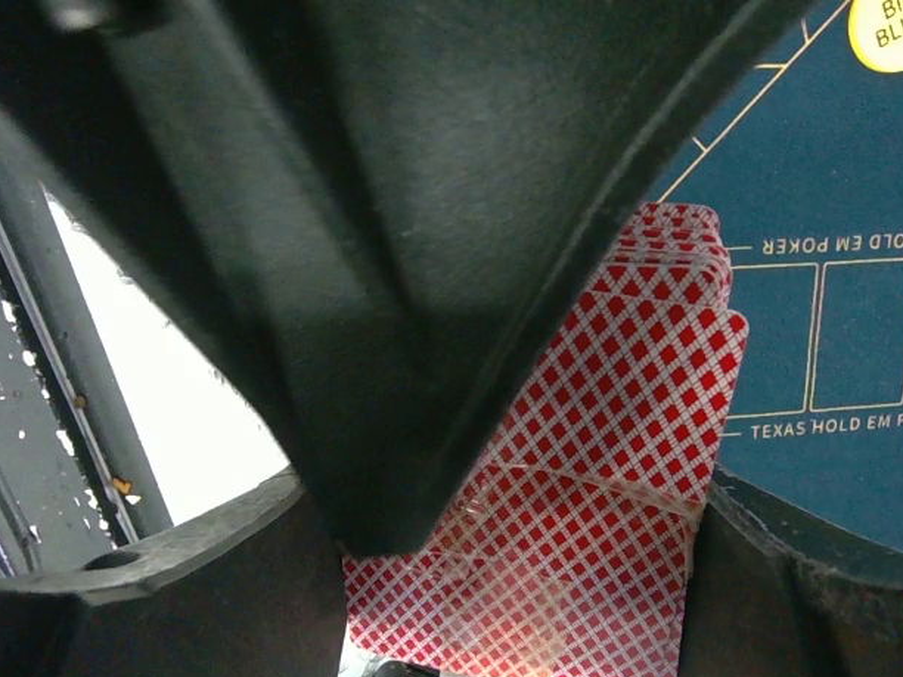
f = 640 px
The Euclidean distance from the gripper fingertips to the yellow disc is 12.5 in.
